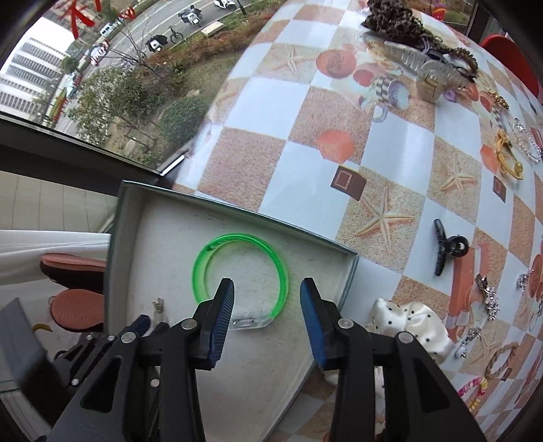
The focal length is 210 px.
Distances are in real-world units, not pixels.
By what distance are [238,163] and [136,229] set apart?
0.13 m

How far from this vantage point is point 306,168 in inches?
6.22

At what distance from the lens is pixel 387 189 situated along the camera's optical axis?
142 millimetres

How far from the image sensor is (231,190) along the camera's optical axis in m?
0.17

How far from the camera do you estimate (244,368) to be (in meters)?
0.16

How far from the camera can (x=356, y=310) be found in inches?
5.63

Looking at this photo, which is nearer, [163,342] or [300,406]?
[163,342]

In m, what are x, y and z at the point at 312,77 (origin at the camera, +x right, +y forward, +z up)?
(0.046, 0.159, 0.151)

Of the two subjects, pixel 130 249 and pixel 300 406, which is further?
pixel 130 249

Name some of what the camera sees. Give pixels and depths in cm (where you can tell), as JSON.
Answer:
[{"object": "white dotted scrunchie", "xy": [417, 326], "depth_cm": 9.9}, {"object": "bangle", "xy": [281, 268]}, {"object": "leopard scrunchie", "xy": [390, 18]}, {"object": "checked tablecloth", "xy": [305, 101], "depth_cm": 16.0}]

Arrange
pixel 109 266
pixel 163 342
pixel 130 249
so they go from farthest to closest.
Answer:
1. pixel 130 249
2. pixel 109 266
3. pixel 163 342

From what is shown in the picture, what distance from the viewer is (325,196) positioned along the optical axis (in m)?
0.15

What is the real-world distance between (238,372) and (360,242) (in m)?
0.16

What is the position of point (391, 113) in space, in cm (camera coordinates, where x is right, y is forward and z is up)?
(11.4, 14.1, 10.7)

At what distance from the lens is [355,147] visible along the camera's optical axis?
14.8 cm

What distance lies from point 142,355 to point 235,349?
4.56 inches

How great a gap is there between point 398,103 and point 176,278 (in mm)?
268

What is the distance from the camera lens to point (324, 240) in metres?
0.12
